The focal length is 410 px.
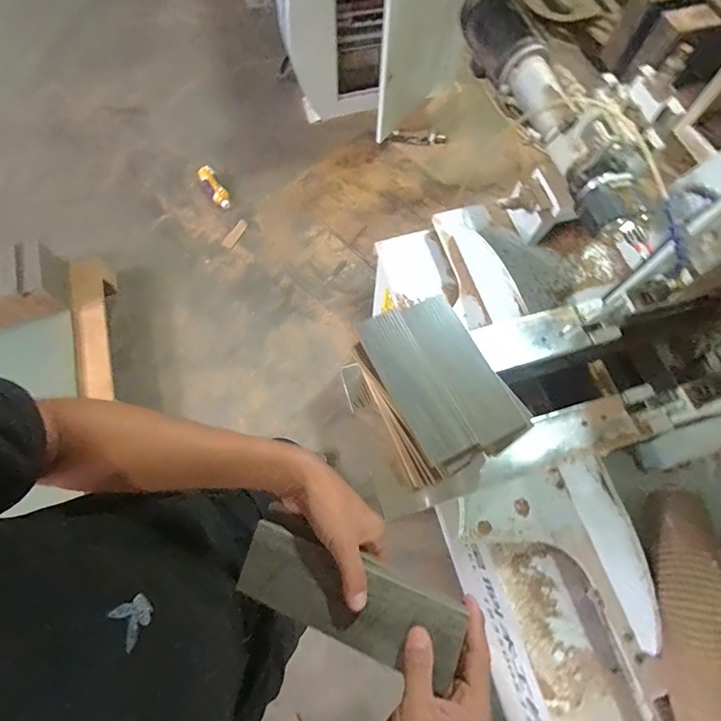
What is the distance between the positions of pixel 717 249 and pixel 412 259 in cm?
62.7

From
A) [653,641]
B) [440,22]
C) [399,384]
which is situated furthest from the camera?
[440,22]

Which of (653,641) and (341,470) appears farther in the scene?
(341,470)

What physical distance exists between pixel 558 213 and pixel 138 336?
5.130 feet

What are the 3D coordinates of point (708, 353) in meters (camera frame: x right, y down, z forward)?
(0.804, -0.016, 0.956)

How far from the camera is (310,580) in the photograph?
380 mm

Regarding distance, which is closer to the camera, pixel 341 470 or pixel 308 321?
pixel 341 470

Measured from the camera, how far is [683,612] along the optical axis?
0.631m

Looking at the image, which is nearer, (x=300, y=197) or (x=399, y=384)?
(x=399, y=384)

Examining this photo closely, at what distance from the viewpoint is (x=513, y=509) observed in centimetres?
79.6

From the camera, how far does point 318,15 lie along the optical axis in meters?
1.478

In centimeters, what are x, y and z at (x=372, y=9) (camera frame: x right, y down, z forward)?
(4.3, -130.0, 153.2)

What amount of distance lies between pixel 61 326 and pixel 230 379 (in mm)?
637

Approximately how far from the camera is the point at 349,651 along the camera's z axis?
1.248 m

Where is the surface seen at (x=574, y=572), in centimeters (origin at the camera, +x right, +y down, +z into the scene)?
(41.4, 41.1, 80.1)

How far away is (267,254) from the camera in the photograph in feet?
5.581

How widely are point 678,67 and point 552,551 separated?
35.25 inches

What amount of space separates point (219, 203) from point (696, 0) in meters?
1.900

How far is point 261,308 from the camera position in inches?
65.20

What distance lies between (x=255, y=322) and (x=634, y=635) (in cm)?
143.4

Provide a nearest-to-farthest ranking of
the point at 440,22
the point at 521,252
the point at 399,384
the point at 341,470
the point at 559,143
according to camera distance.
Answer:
the point at 399,384 < the point at 559,143 < the point at 521,252 < the point at 341,470 < the point at 440,22

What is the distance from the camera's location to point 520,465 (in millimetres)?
649

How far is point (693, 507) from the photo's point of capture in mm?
685
